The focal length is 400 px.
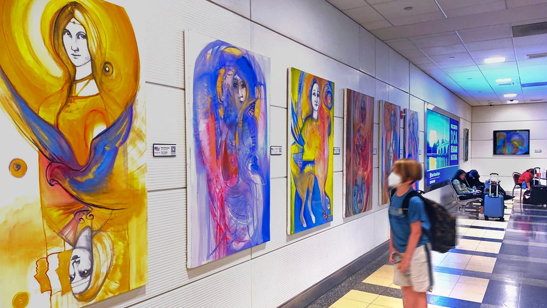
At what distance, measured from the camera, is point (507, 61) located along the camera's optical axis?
873 cm

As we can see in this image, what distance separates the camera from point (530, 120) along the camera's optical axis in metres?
17.4

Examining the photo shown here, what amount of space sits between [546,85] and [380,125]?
8609 millimetres

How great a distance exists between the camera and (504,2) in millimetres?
5113

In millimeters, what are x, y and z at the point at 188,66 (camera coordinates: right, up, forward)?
(-614, 632, 2914)

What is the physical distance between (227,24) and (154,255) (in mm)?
1927

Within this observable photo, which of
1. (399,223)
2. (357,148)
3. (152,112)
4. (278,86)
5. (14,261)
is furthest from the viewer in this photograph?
(357,148)

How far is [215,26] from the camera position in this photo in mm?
3238

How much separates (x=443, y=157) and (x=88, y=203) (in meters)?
11.8

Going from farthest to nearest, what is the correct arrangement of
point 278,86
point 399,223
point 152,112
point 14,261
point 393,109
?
point 393,109, point 278,86, point 399,223, point 152,112, point 14,261

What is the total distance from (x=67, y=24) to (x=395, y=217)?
2.65 m

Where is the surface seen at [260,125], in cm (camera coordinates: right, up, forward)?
(-12, 26, 369)

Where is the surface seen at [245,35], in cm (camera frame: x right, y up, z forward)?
(-25, 105, 359)

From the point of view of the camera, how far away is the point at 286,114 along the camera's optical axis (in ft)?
13.7

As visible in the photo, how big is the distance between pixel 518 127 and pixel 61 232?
64.2 feet

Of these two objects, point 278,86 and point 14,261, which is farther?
point 278,86

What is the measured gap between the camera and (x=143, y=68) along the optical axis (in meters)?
2.57

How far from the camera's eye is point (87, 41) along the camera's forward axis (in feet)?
7.28

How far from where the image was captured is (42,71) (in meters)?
2.00

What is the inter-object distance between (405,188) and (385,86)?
4.25m

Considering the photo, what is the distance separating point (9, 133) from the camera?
1866 mm

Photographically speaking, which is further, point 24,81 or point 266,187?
point 266,187

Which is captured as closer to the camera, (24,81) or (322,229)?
(24,81)
